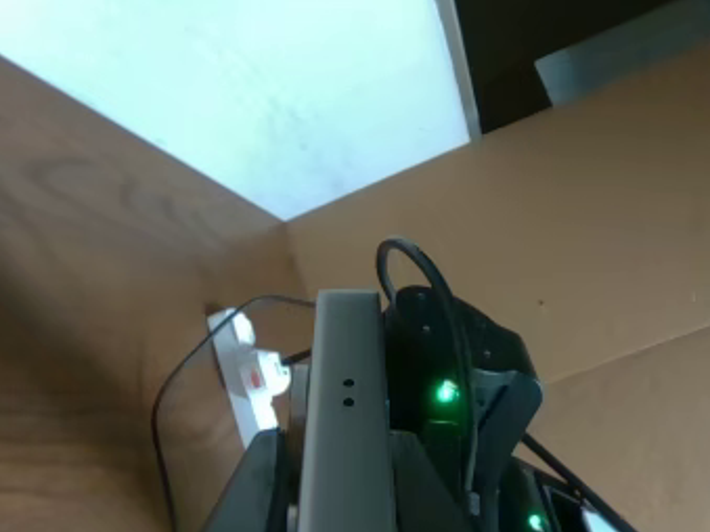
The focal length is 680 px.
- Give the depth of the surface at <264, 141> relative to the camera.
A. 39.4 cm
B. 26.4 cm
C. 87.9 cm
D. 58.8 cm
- C
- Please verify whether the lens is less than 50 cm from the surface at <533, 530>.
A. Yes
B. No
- A
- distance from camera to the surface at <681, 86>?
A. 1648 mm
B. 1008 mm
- B
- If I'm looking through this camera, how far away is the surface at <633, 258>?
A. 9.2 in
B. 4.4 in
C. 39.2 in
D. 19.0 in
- C
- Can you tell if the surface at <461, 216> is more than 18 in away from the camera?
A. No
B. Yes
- B
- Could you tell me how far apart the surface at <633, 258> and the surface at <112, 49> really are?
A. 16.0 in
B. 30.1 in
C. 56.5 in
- B
